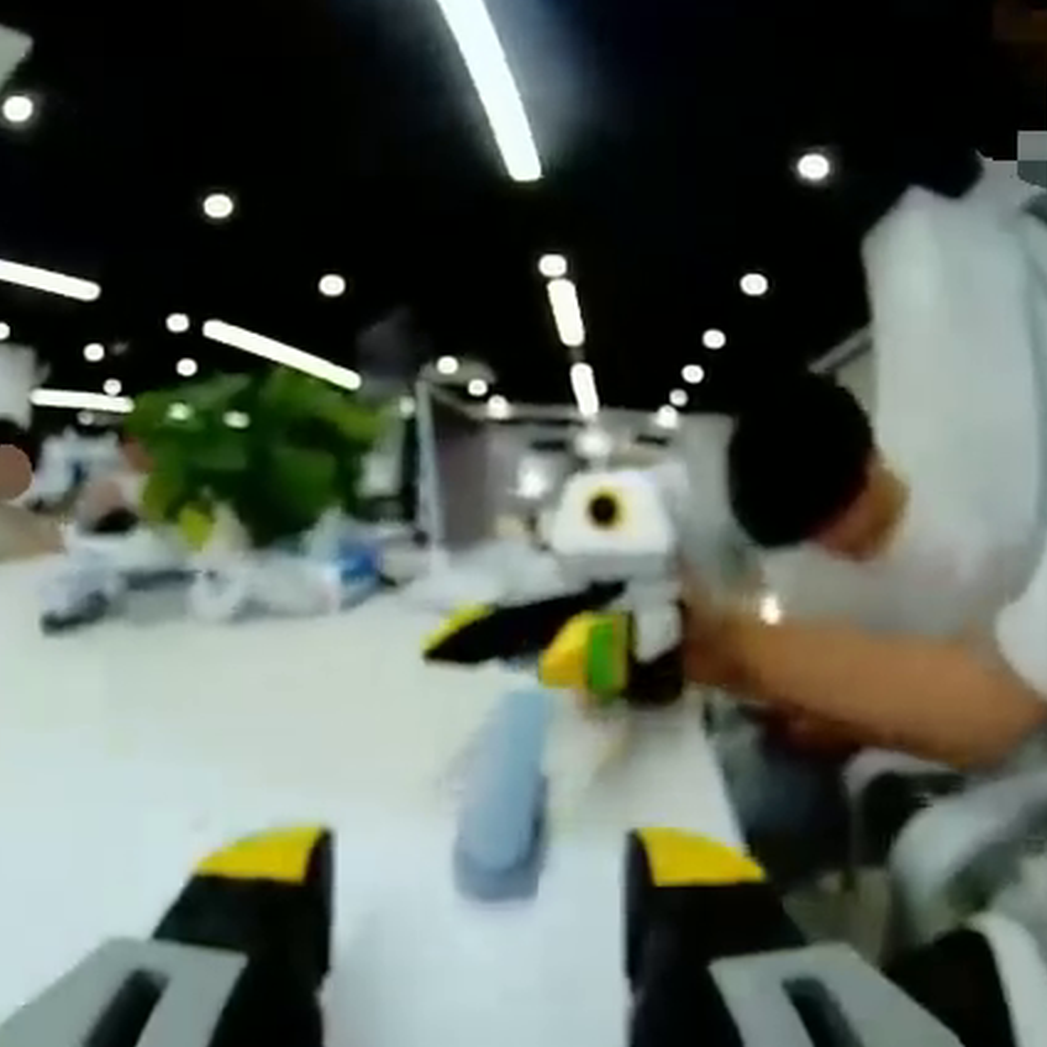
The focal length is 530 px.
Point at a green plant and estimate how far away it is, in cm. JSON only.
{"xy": [270, 445], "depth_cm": 48.3}
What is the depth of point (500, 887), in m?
0.152
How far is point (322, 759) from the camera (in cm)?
23.2
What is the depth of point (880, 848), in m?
0.518
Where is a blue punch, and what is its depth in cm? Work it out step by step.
Position in the image: (507, 791)
Endpoints: (464, 791), (543, 797)
Size in the image = √((543 - 464)² + (797 - 791)²) = 79 px
Physical size ≈ 2.4 cm
Depth = focal length · physical size / size in the image = 530 · 2.4 / 79 = 16.1 cm
